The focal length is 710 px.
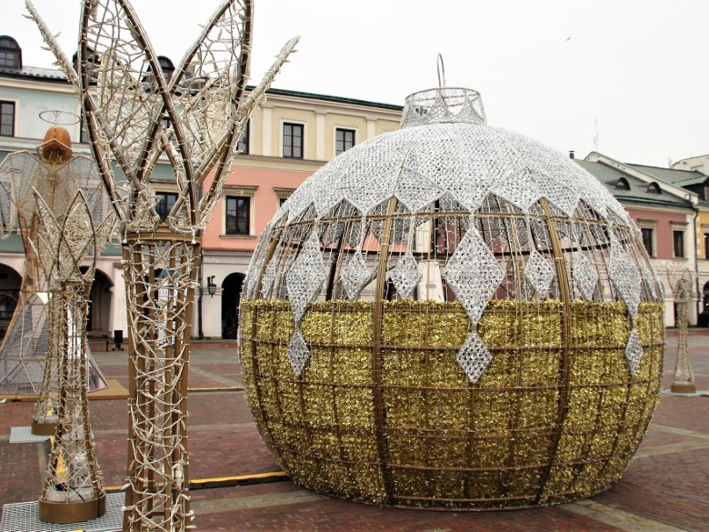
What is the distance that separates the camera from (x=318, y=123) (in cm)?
3239

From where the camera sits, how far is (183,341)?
4.42m

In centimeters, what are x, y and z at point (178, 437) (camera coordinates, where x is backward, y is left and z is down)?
(-436, 108, 105)

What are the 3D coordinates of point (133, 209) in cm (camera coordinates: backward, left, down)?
(-439, 137, -35)

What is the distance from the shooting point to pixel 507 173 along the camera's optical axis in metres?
6.98

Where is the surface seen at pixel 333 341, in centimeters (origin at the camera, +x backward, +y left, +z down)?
(-660, 20, 70)

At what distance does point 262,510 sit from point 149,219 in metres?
3.55

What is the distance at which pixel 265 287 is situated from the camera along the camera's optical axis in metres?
7.53

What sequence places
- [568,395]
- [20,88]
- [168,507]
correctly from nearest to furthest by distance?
[168,507] → [568,395] → [20,88]

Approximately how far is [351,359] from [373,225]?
6.13 ft

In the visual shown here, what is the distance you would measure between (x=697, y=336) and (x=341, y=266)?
1314 inches

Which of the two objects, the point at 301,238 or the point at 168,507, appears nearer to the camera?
the point at 168,507

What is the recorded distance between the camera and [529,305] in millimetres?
6380

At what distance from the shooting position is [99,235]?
10.5 metres

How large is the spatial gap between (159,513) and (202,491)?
3.29m

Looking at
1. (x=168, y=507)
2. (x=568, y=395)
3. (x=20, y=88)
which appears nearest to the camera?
(x=168, y=507)

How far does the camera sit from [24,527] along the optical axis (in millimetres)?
6446

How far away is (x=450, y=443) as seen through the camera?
20.9 feet

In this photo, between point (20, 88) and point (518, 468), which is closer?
point (518, 468)

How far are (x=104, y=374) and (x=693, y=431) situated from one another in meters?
14.1

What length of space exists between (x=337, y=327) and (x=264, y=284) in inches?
51.4

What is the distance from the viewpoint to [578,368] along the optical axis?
6.47 m

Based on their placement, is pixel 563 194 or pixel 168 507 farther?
pixel 563 194
